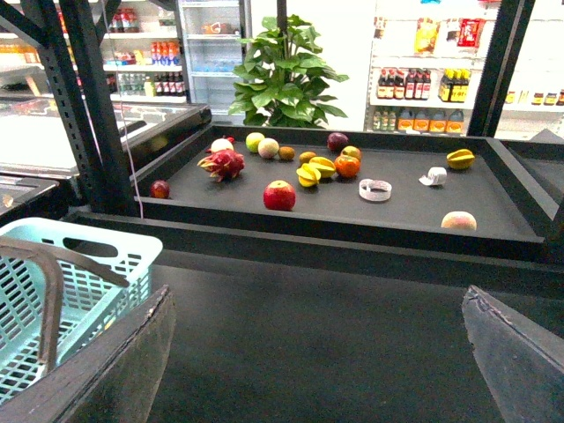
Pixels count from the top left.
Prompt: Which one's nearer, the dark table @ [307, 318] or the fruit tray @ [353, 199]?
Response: the dark table

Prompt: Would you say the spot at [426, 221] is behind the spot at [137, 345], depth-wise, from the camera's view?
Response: yes

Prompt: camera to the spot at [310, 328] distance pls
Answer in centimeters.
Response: 65 centimetres

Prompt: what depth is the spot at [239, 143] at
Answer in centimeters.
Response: 155 centimetres

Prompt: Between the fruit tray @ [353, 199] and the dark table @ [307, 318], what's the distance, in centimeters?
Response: 50 centimetres

